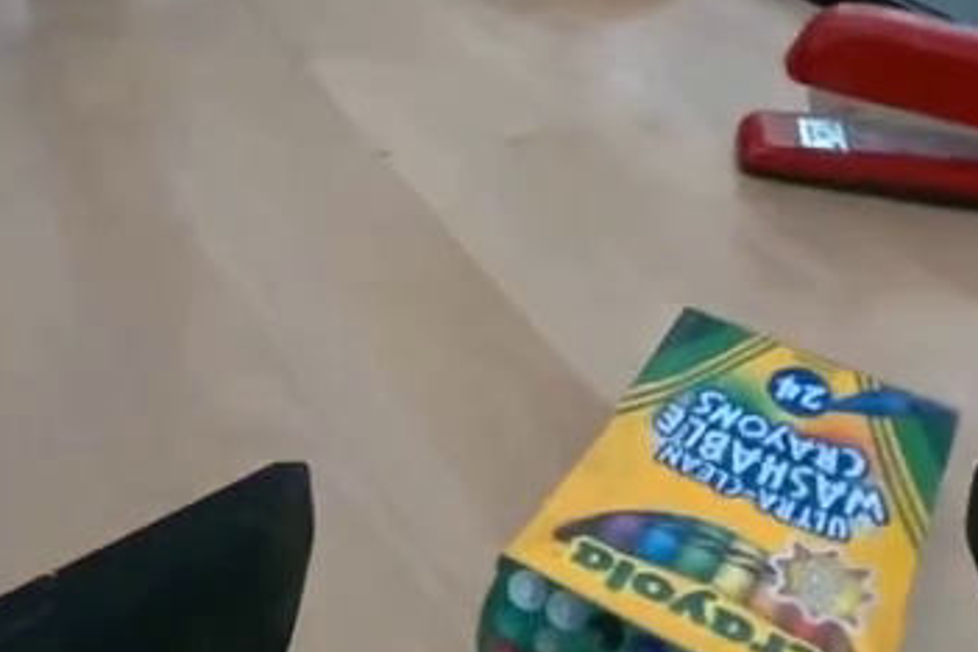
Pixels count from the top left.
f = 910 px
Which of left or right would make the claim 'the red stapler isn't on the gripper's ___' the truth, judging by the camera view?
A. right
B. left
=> B
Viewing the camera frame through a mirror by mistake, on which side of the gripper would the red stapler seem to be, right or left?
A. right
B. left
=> B
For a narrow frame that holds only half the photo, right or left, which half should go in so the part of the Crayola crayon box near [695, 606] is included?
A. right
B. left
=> A
